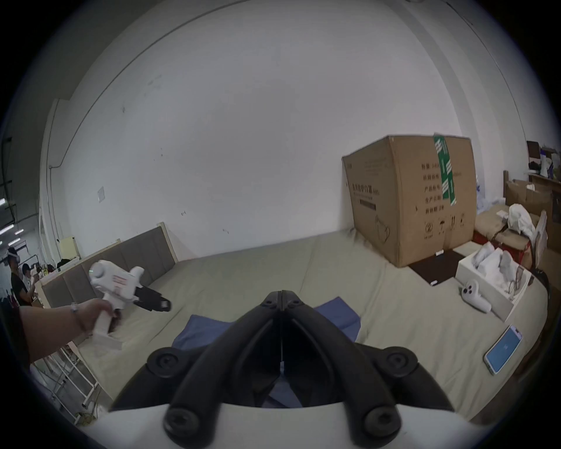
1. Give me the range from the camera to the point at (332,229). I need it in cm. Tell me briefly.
From the lens, the point at (332,229) is about 113.8 cm away.
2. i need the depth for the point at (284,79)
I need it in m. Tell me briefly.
The distance from the camera to the point at (284,79) is 0.893 m.
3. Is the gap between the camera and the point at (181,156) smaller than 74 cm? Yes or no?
No.
